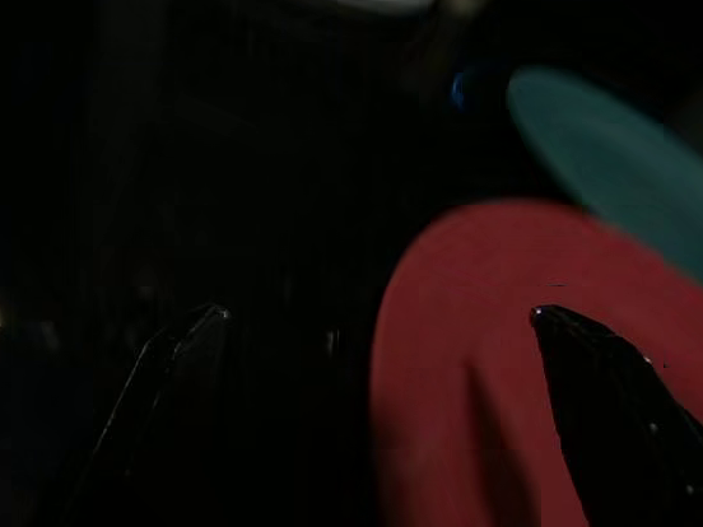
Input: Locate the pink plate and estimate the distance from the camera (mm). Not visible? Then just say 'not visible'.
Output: <490, 381>, 146 millimeters
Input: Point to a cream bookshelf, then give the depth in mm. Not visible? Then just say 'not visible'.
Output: not visible
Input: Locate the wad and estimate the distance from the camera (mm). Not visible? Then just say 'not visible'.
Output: not visible
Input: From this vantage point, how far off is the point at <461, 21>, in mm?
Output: 399
